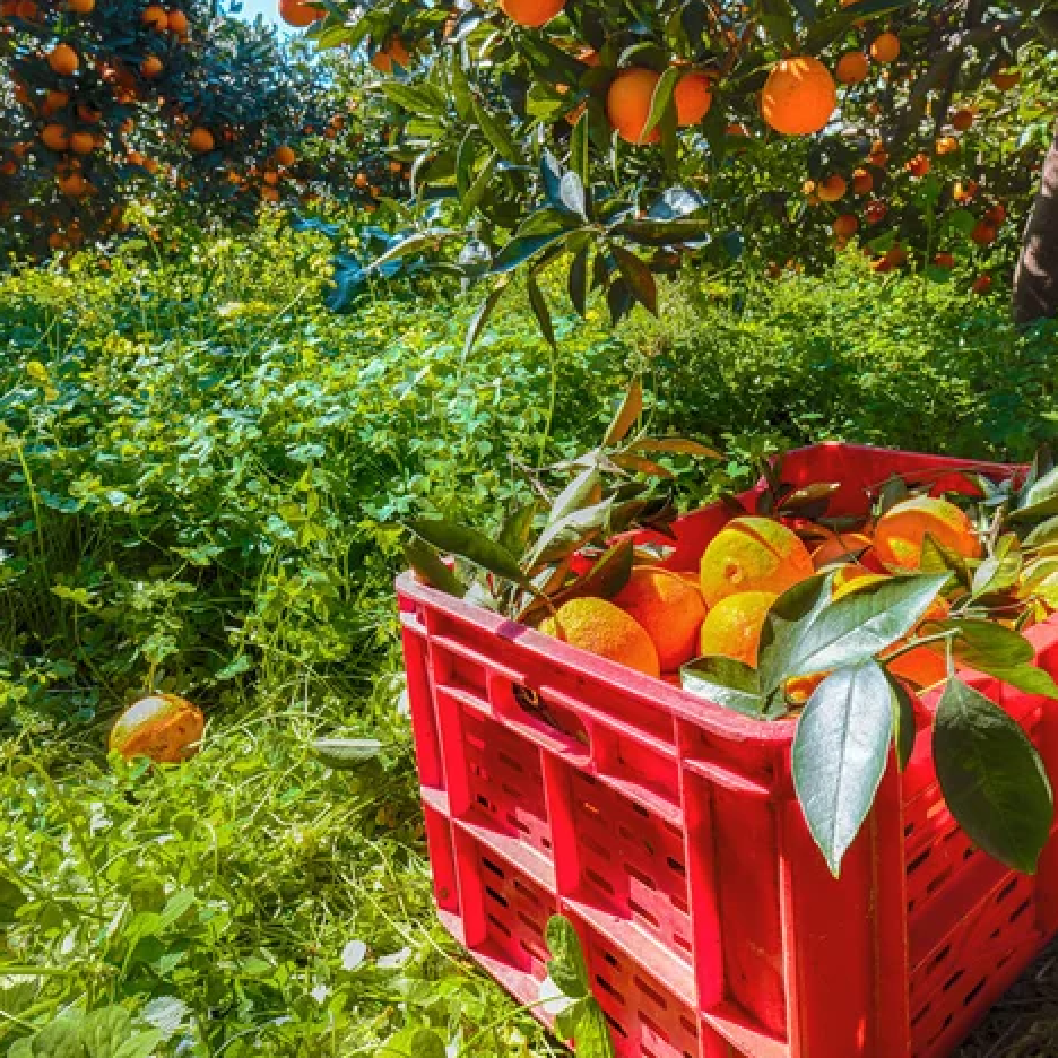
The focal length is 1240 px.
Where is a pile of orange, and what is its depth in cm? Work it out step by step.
Location: (753, 586)
Edge pixels: (545, 631), (980, 541)
Apparent size = √((980 − 545)² + (631 − 541)²) = 444 px
Physical size ≈ 32.0 cm
Depth = focal length × physical size / apparent size = 1240 × 32.0 / 444 = 89.4 cm
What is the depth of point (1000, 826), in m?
0.60
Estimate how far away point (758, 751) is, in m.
0.66
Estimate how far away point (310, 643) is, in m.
1.26
